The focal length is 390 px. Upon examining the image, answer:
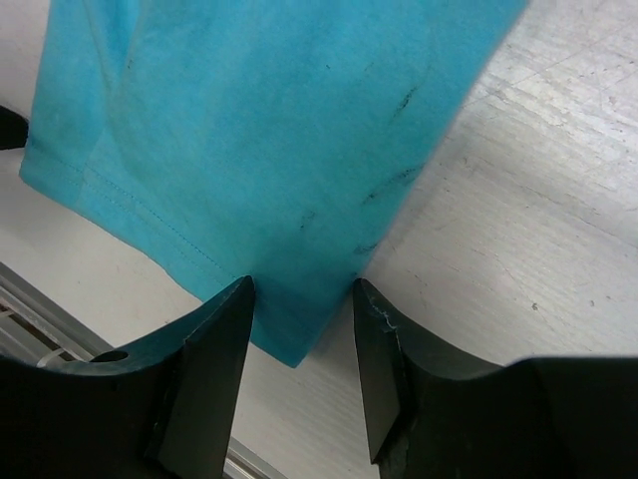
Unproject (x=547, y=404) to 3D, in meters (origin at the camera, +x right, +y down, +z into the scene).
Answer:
(0.020, 0.014, 0.034)

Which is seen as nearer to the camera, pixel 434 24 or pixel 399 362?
pixel 399 362

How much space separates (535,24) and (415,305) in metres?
0.095

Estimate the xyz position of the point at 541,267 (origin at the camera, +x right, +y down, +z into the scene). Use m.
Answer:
(0.072, 0.007, 0.125)

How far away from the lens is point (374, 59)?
12.2 centimetres

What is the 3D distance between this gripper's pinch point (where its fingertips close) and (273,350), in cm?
3.4

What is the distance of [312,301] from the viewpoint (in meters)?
0.152

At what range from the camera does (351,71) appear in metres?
0.126

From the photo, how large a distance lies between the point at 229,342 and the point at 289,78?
0.088 m

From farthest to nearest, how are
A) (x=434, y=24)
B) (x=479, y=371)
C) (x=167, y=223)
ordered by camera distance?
(x=167, y=223) > (x=434, y=24) > (x=479, y=371)

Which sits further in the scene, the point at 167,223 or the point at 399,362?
the point at 167,223

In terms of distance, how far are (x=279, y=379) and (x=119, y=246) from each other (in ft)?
0.331

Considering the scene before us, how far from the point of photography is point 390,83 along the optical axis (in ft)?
0.401

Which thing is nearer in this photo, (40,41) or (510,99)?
(510,99)

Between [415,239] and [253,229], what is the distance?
2.36 inches

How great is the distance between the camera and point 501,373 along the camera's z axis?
0.041 meters

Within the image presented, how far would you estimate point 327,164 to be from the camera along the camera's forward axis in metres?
0.136

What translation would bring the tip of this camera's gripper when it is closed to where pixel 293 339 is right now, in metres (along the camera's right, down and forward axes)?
(-0.004, 0.022, 0.011)

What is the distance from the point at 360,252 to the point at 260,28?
3.28 inches

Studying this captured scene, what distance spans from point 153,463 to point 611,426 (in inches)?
2.66

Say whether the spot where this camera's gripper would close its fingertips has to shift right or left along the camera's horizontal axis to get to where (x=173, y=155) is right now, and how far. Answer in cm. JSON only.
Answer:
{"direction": "left", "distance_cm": 5.0}

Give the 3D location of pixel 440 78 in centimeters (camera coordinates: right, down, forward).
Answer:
(3.6, -5.0, 11.6)

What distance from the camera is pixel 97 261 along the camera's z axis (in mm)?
198

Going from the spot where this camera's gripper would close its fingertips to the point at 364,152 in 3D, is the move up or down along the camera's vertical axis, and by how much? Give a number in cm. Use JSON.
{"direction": "up", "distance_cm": 4.8}

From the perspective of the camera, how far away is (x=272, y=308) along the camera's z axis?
0.158m

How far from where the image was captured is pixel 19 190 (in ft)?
0.677

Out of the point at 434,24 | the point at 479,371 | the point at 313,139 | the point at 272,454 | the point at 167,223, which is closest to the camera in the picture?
the point at 479,371
